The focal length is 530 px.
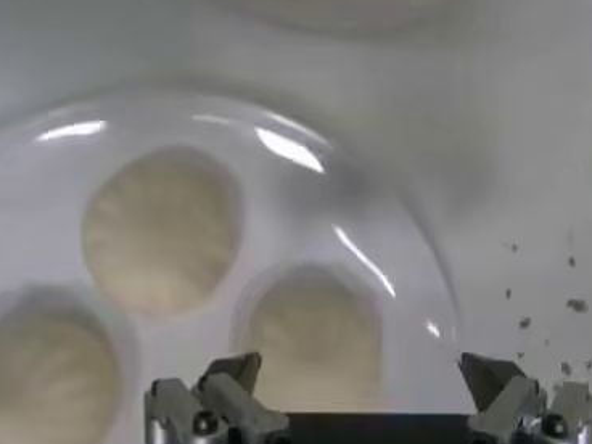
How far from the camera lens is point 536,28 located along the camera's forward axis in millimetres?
342

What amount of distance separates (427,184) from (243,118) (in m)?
0.117

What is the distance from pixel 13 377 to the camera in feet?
0.924

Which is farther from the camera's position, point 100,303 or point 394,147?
point 394,147

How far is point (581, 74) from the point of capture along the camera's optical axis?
1.118ft

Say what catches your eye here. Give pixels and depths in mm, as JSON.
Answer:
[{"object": "flat white round plate", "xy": [301, 150], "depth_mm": 299}]

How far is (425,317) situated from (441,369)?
0.105ft

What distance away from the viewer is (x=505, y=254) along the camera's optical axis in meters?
0.320

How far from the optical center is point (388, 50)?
1.079 ft

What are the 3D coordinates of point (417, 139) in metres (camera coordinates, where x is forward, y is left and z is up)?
(0.324, -0.076, 0.051)

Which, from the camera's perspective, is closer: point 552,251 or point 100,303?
point 100,303

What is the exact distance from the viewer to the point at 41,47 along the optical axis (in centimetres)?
30.9

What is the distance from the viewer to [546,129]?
33.3 cm

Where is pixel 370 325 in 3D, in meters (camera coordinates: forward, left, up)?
(0.302, -0.044, -0.060)

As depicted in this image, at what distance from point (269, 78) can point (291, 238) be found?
9.6 centimetres

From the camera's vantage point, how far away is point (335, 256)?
11.97 inches

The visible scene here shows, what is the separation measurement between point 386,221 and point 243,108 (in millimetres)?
102

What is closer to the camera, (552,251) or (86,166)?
(86,166)
